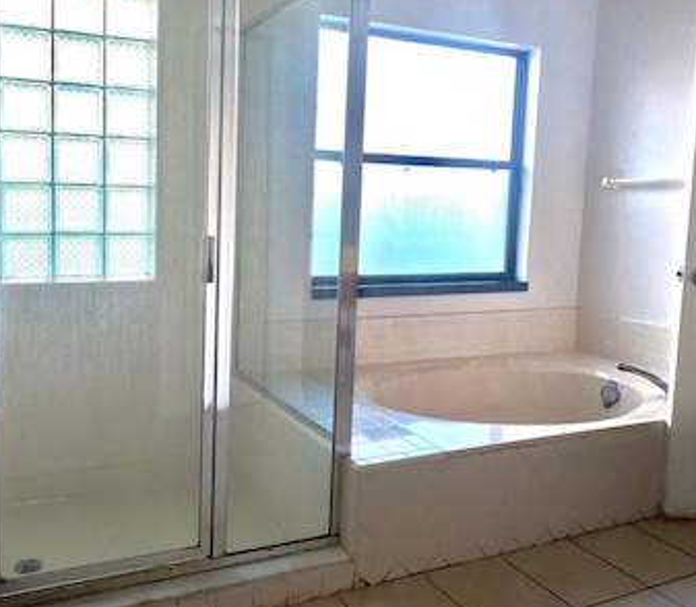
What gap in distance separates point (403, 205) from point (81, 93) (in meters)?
1.56

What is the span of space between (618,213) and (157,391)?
233 cm

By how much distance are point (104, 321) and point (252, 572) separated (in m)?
0.98

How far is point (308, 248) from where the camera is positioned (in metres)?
2.36

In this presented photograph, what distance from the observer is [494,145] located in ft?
10.5

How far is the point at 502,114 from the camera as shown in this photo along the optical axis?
3.21 m

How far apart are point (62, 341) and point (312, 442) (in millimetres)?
936

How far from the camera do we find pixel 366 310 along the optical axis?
9.51 feet

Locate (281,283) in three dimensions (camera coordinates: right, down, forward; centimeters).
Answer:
(-27, -8, 240)

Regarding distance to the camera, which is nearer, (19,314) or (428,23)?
(19,314)

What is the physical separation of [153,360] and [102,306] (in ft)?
0.89

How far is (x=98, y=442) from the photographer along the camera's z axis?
2.24 m

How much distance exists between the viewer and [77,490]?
2.21 metres

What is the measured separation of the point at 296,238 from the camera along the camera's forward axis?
236 centimetres

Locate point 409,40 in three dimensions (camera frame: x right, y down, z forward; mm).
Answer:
(266, -1205, 2861)

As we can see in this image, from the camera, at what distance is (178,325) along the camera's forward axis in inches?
86.0

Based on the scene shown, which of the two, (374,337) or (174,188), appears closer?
(174,188)

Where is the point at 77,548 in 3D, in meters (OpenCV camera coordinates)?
(-0.86, 0.77, 1.93)

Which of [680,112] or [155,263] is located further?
[680,112]

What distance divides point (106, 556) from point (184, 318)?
0.78 m

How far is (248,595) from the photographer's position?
1.84 metres
